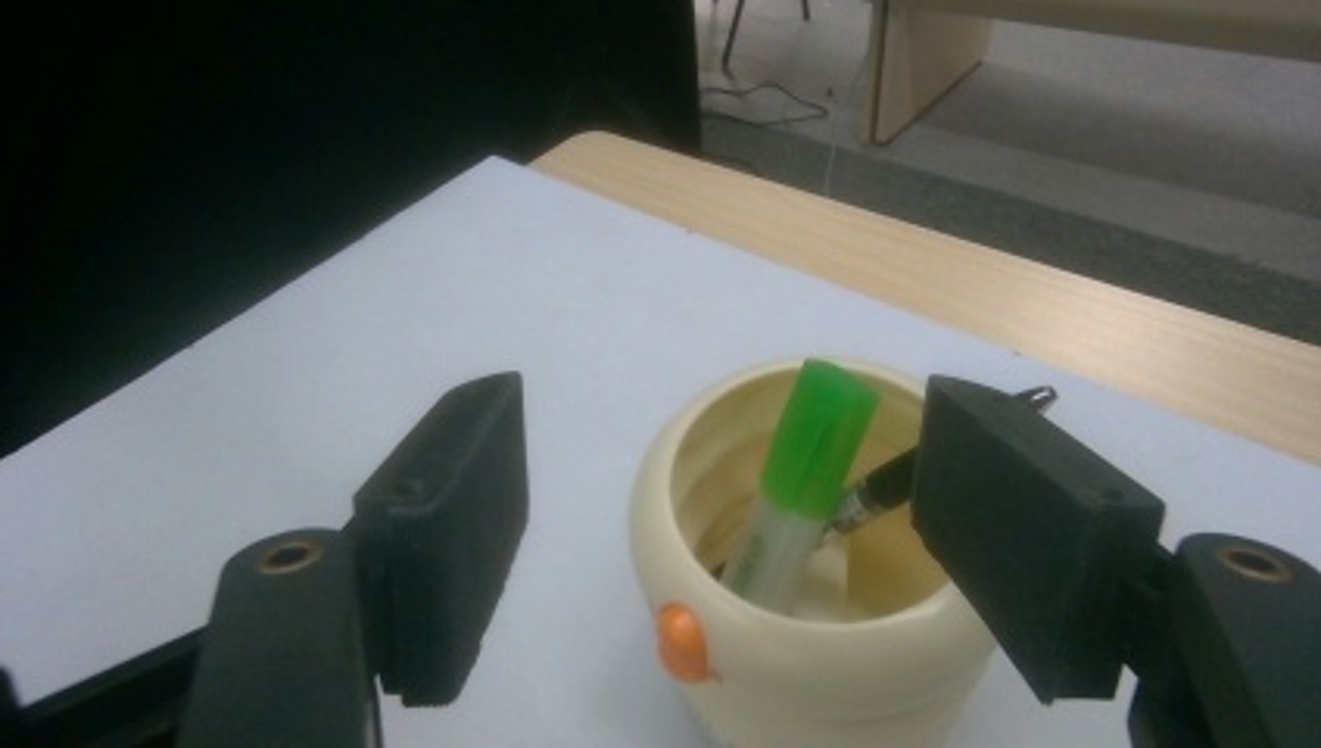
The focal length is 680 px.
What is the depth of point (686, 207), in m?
0.479
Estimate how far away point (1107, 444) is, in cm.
28.2
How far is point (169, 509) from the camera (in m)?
0.324
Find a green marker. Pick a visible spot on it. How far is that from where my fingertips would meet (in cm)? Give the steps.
Where the fingertips would meet: at (713, 413), depth ≈ 11.2 cm
Green marker: at (808, 469), depth ≈ 18.6 cm
Forward = object depth - fingertip depth = 18.6 - 11.2 = 7.4 cm
Right of the fingertips ≈ 3.2 cm
Down from the fingertips ≈ 2.0 cm
Straight-line distance = √(forward² + right² + down²) = √(7.4² + 3.2² + 2.0²) = 8.3 cm
